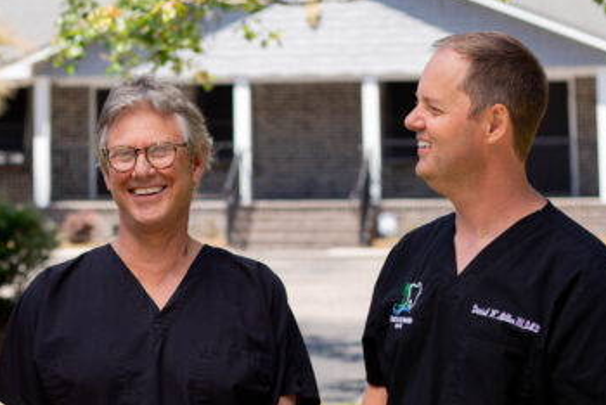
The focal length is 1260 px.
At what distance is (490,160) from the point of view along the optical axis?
271 cm

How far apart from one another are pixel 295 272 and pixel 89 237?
6270mm

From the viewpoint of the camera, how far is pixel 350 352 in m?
12.9

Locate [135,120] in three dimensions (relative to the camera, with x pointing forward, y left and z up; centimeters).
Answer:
(283, 38, 19)

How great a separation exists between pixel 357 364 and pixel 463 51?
9728 millimetres

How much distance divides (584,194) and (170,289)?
25183 millimetres

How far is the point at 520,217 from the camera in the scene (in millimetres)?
2742

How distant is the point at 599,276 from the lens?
255cm

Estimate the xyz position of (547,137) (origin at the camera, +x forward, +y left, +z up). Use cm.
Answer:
(2774, -520, 137)

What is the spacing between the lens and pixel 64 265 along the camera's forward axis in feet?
9.62

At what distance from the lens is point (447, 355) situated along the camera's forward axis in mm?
2670

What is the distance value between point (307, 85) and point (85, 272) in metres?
25.2

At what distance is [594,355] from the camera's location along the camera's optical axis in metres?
2.51

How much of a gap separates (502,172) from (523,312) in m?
0.32

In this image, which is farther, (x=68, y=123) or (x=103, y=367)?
(x=68, y=123)

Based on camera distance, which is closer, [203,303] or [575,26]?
[203,303]

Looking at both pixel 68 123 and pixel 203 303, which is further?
pixel 68 123

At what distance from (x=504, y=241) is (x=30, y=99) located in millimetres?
26293

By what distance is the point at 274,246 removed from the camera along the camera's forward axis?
83.1 feet

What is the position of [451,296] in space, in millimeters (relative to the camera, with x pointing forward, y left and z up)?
(2694, -310, -200)

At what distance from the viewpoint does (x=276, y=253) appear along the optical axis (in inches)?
964
